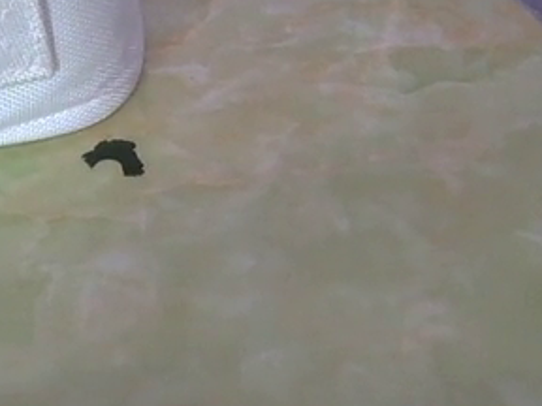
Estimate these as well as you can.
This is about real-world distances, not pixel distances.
how far between the spot at pixel x=360, y=250 and the spot at pixel x=55, y=57
10.9 cm
please estimate depth for the spot at pixel x=55, y=57
It's roughly 22.3 cm from the lens.
Give the depth of the spot at pixel x=206, y=164 relative to the camera.
24.2 cm or so.
The spot at pixel x=439, y=177 is how far from the camera?
24.3 cm, roughly.
how far apart the spot at pixel x=206, y=164 and the spot at pixel x=439, y=177
Somewhere around 7.7 cm.
the depth at the spot at pixel x=360, y=250?
Estimated at 21.8 cm.
Which is closer: the spot at pixel x=36, y=79, the spot at pixel x=366, y=359?
the spot at pixel x=366, y=359
